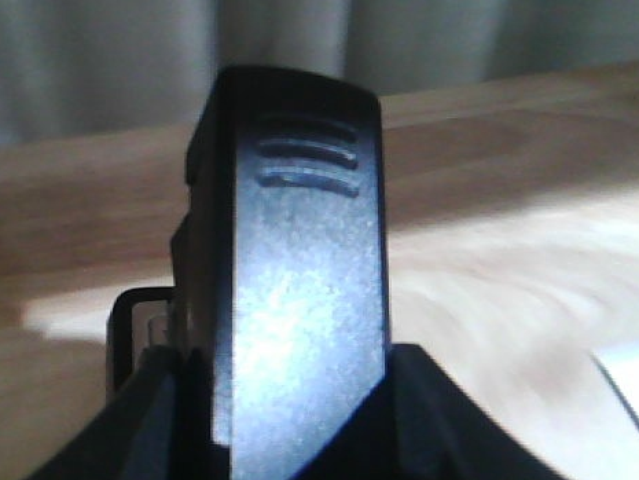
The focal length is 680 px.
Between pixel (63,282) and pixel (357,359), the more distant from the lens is pixel (63,282).
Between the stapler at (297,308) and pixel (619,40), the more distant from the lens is pixel (619,40).
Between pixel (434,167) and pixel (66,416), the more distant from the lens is pixel (434,167).
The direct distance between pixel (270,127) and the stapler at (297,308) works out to 29 mm.
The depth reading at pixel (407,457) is 104 mm.
